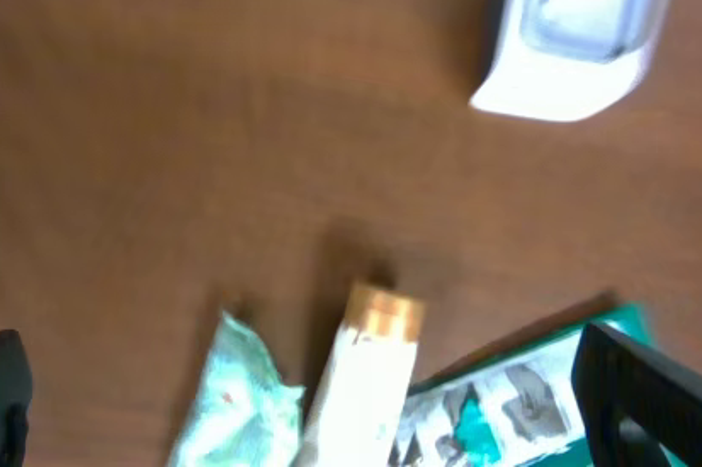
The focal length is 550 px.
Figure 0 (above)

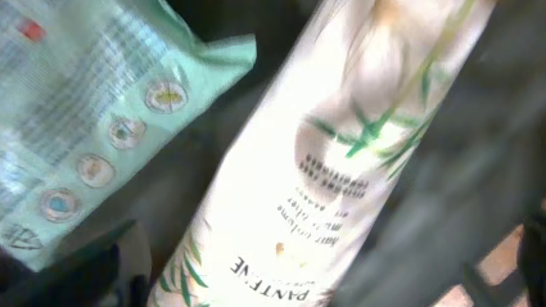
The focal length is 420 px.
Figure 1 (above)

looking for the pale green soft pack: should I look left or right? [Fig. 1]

left

